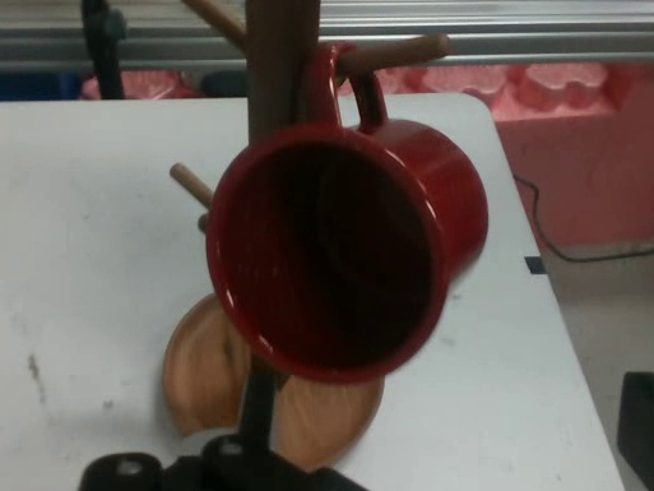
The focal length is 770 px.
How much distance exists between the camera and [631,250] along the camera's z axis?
55.36 inches

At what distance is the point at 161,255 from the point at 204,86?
1.647 ft

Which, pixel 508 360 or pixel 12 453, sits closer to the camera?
pixel 12 453

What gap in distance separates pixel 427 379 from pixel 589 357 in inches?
31.31

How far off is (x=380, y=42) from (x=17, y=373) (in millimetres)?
561

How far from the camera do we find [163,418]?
1.691ft

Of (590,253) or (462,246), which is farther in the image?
(590,253)

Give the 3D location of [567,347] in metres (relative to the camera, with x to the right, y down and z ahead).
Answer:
(0.176, 0.075, 0.569)

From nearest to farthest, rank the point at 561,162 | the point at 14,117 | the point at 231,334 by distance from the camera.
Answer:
the point at 231,334
the point at 14,117
the point at 561,162

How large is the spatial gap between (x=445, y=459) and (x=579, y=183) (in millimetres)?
854

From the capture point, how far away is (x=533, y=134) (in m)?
1.150

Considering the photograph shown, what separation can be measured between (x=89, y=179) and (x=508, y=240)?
35.2 centimetres

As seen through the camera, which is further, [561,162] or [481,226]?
[561,162]

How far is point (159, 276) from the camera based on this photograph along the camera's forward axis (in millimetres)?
590

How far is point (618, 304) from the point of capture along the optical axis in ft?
4.345

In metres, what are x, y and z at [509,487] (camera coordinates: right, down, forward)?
(0.117, 0.156, 0.499)

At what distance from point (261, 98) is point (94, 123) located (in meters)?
0.416

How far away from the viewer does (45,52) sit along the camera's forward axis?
88.0 cm

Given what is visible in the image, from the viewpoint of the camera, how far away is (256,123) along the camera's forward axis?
337 millimetres

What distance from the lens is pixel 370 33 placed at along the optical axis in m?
0.896

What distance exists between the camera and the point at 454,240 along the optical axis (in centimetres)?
28.0

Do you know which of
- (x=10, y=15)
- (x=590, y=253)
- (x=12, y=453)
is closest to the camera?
(x=12, y=453)

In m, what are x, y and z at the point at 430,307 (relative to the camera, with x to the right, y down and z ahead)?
(0.037, 0.022, 0.275)
